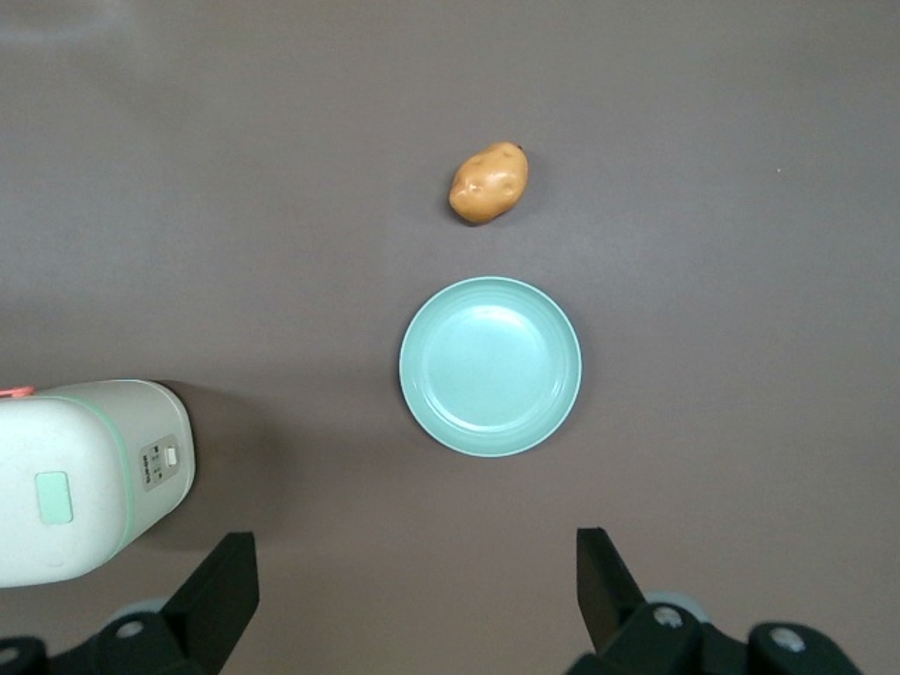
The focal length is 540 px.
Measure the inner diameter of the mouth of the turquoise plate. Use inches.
7.2 inches

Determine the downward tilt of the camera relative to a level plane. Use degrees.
86°

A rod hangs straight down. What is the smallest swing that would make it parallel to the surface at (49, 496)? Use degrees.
87°

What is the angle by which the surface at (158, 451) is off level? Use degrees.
88°

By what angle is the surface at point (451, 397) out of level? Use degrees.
2°

